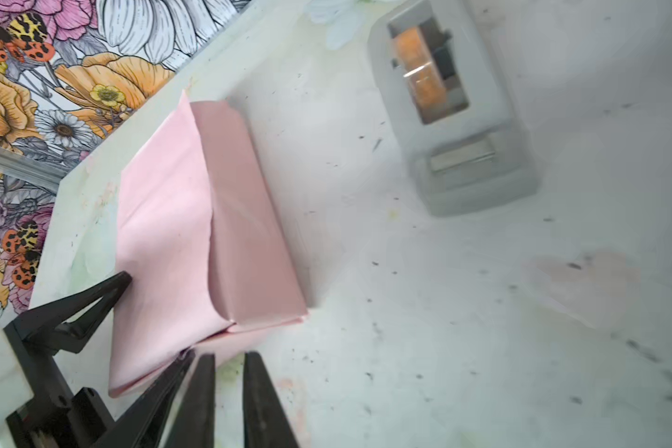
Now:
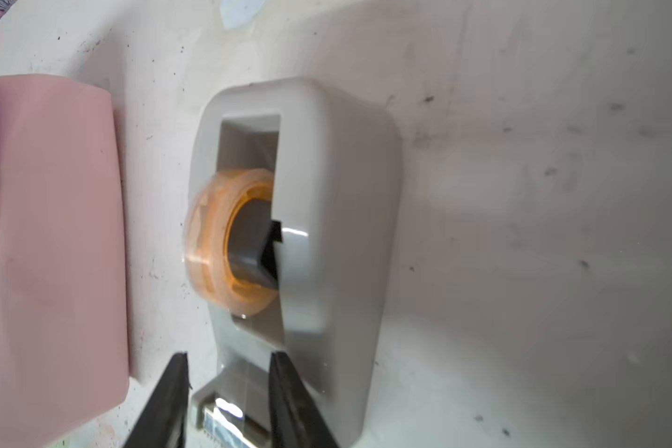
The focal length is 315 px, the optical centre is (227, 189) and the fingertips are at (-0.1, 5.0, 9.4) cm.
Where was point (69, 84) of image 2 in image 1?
[226, 103]
